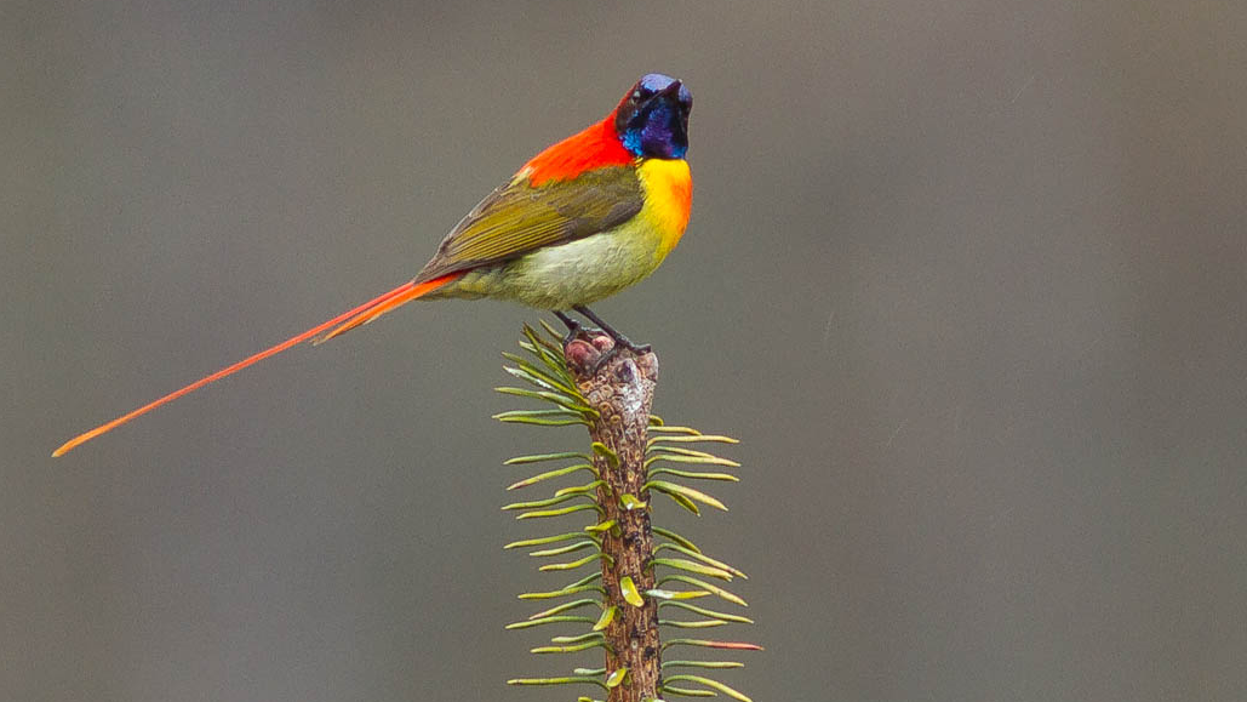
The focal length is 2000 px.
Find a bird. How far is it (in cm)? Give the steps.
Location: (544, 229)
Endpoints: (52, 456), (685, 155)
Apparent span = √((685 − 52)² + (456 − 155)²) = 701 px
Real span ≈ 15.2 cm
Depth = focal length × real span ÷ apparent span = 2000 × 15.2 ÷ 701 = 43.4 cm
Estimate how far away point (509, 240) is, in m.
0.425
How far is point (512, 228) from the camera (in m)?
0.429
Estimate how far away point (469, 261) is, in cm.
41.9
